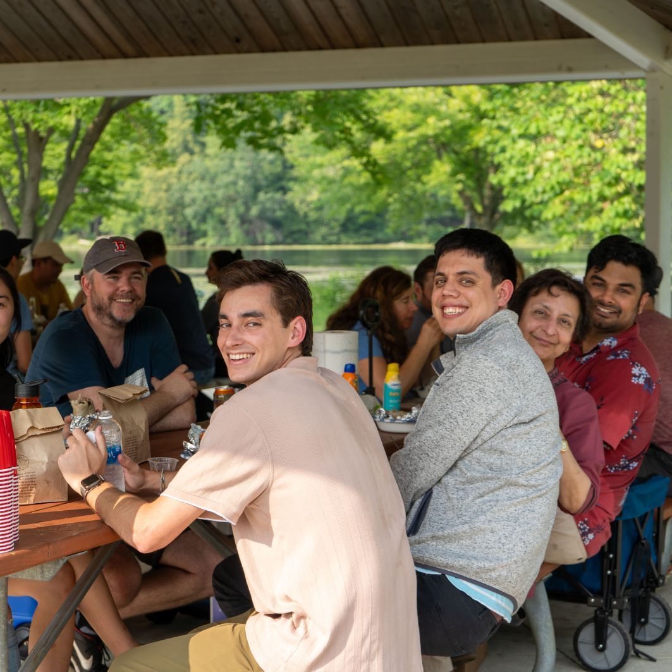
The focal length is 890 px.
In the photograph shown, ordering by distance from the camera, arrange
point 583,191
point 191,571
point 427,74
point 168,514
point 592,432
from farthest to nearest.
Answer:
1. point 583,191
2. point 427,74
3. point 191,571
4. point 592,432
5. point 168,514

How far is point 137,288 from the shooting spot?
3512mm

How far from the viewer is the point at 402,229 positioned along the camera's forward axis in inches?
1259

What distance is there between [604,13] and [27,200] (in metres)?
8.49

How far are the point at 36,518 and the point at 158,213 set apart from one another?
1407 inches

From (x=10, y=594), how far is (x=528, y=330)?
1.83 m

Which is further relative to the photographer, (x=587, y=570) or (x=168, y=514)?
(x=587, y=570)

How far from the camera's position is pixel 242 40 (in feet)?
21.2

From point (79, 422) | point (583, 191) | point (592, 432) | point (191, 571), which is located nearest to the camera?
point (79, 422)

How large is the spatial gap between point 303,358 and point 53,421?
627 mm

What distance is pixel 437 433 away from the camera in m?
2.32

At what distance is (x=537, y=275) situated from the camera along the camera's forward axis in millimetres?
3100

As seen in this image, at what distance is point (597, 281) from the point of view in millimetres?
3672

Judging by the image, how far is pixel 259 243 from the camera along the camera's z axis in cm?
3597

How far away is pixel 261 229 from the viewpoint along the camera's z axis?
3597cm

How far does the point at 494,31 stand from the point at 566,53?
51 centimetres

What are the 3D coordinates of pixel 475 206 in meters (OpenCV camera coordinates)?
(3.77, -3.51, 24.19)

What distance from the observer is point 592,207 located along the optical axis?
1684 centimetres

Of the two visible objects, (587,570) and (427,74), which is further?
(427,74)

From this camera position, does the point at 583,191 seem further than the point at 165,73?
Yes

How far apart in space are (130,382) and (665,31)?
14.0 ft

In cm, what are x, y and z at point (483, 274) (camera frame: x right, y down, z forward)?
(44, -18, 265)

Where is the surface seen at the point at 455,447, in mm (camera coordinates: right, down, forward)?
(307, 287, 2295)
